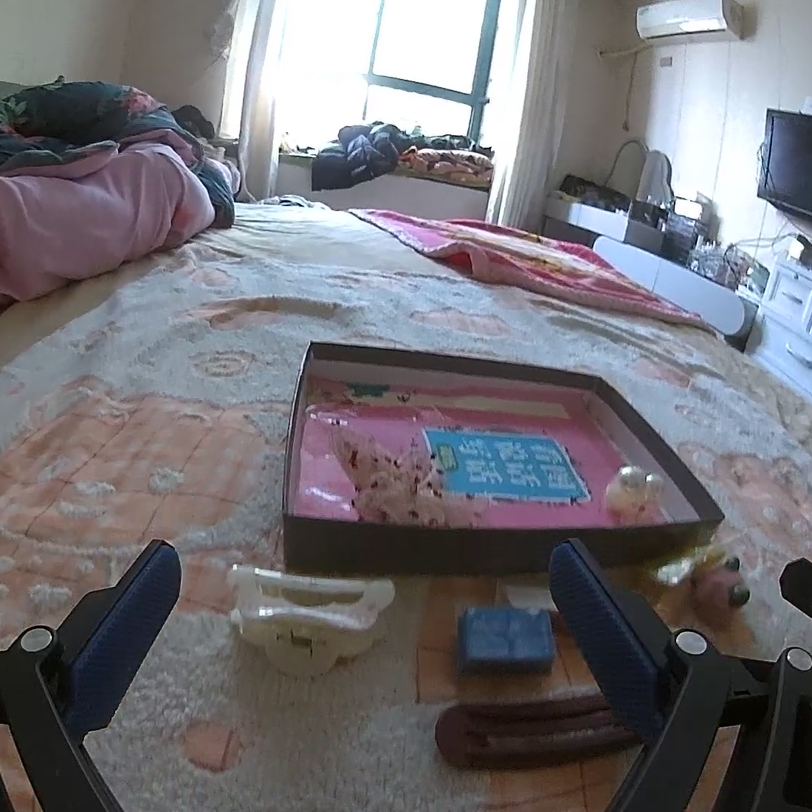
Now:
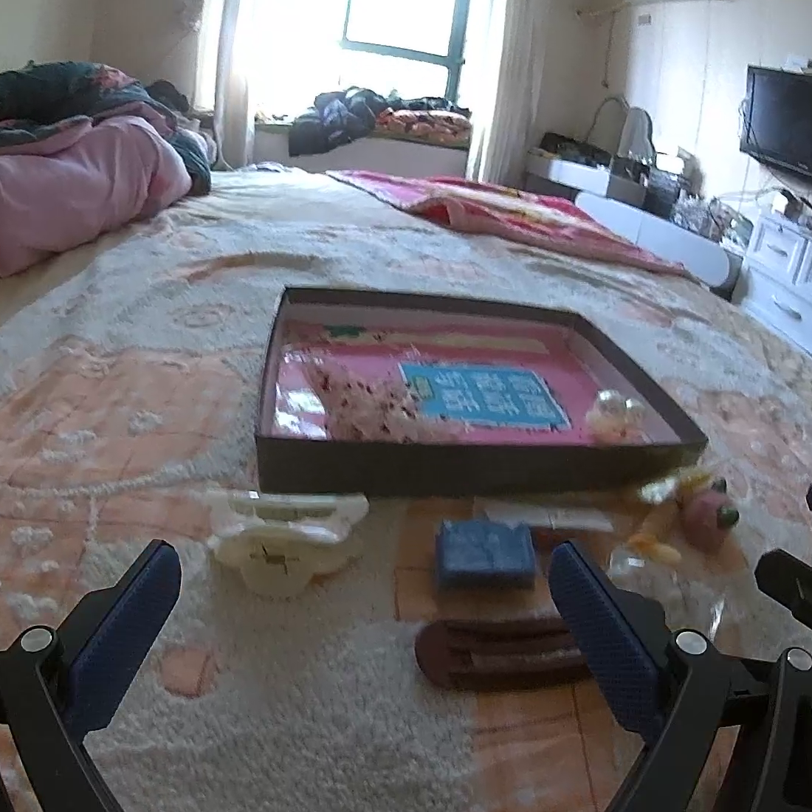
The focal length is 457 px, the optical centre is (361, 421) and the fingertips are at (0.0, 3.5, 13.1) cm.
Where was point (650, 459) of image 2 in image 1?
[667, 537]
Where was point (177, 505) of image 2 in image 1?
[200, 574]
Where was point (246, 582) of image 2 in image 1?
[271, 660]
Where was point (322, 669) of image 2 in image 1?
[344, 750]
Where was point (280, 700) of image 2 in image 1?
[302, 777]
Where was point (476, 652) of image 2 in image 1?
[492, 734]
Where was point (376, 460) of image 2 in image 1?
[401, 541]
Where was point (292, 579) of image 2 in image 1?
[317, 661]
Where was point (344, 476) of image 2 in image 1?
[370, 556]
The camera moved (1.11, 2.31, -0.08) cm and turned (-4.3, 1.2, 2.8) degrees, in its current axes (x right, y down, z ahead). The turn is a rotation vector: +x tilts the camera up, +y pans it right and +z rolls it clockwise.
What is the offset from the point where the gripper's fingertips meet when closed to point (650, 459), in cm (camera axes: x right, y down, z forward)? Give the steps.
In image 1: (667, 537)
Lens distortion: too large to triangulate
Estimated depth: about 24.7 cm
Right of the camera: about 18.4 cm
Down from the camera: about 2.4 cm
From the fingertips = (right, down, depth) - fingertips = (18.4, 2.4, 24.7) - (0.0, 3.5, 13.1) = (18.4, -1.1, 11.6) cm
Between the fingers? no
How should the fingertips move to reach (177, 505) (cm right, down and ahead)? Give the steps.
In image 1: (200, 574)
Lens distortion: too large to triangulate
Estimated depth: about 21.8 cm
Right of the camera: about -9.4 cm
Down from the camera: about 4.3 cm
From the fingertips = (right, down, depth) - fingertips = (-9.4, 4.3, 21.8) - (0.0, 3.5, 13.1) = (-9.4, 0.8, 8.7) cm
Between the fingers? no
